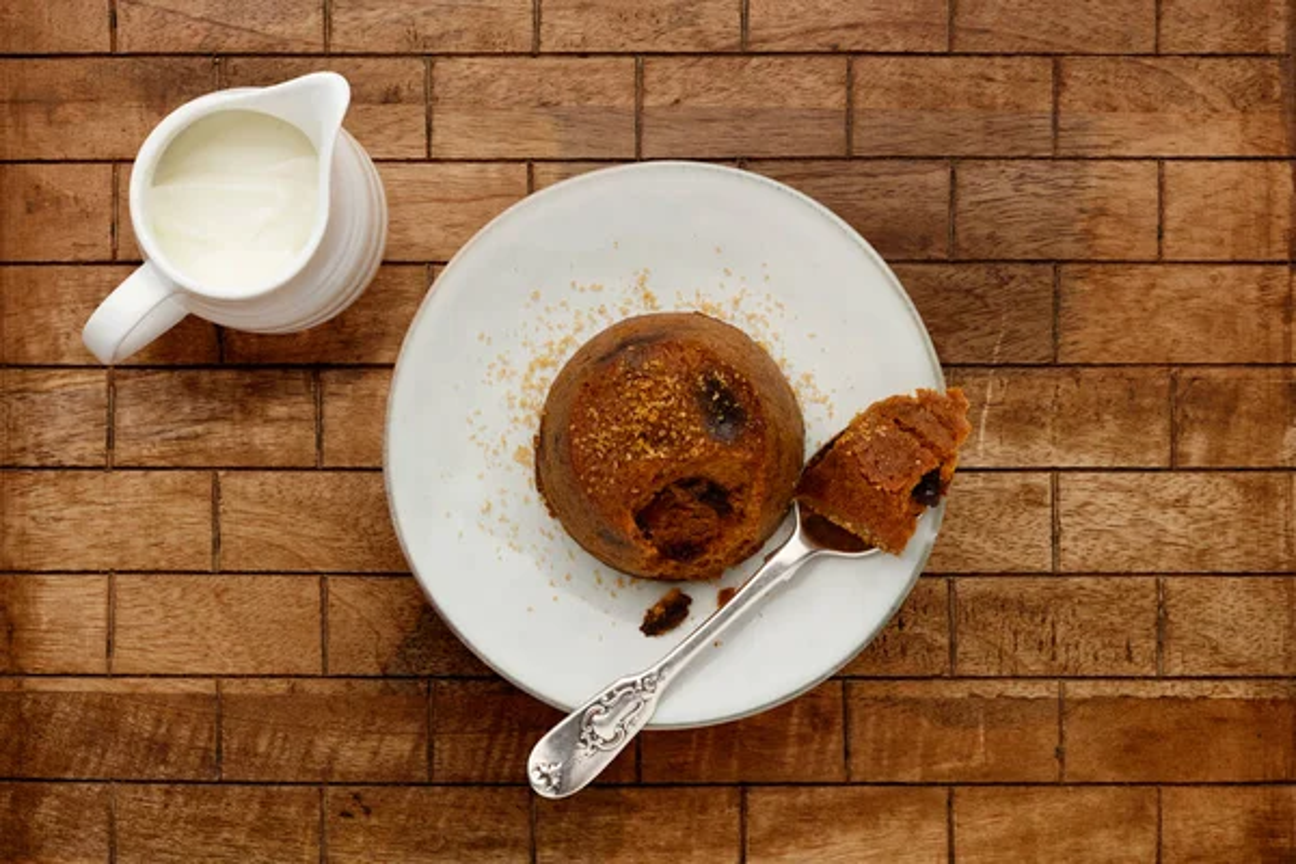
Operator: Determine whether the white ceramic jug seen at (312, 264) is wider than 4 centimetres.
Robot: Yes.
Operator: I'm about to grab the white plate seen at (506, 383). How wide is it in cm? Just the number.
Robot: 18.1
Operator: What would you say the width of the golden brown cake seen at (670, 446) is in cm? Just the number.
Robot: 8.2
